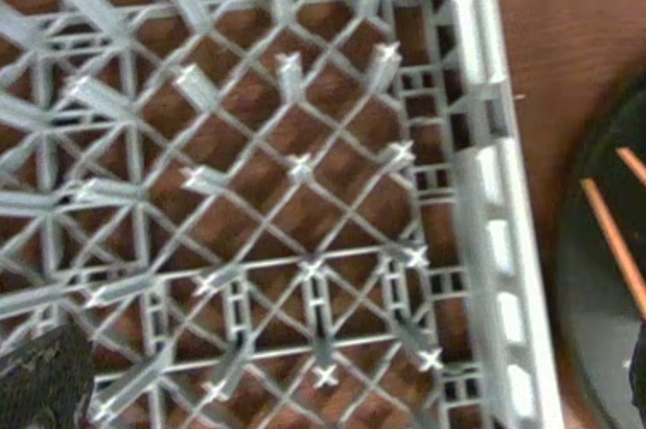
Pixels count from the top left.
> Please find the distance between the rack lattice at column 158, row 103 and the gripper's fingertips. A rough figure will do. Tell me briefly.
Around 308 millimeters, I'd say.
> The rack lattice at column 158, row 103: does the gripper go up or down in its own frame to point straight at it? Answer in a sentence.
It's down in the gripper's frame.
